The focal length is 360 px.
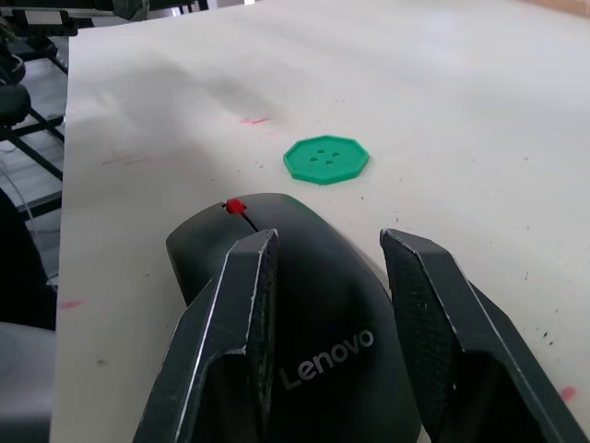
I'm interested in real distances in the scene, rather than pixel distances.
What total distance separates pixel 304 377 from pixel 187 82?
0.952ft

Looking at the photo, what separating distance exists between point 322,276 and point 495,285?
0.07 metres

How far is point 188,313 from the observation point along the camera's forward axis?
0.06 metres

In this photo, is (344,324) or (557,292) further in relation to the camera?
(557,292)

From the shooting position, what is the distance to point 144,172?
20.6 centimetres

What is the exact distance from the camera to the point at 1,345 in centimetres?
27.4

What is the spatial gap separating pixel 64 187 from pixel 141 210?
6.1 centimetres

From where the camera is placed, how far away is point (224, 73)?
0.32 meters

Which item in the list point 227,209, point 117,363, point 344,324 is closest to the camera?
point 344,324

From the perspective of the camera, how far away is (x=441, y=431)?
0.214 feet

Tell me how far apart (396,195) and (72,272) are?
0.480 feet

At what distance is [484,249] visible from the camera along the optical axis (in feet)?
0.45

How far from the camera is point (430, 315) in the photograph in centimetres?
6.7

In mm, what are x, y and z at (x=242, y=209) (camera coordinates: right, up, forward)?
(-19, 2, 136)

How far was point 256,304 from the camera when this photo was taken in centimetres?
6.5

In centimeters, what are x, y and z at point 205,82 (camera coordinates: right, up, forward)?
(-7.6, 11.5, 30.8)

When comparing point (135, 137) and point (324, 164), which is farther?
point (135, 137)

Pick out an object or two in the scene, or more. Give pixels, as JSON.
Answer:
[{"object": "mouse cover", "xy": [304, 315]}]
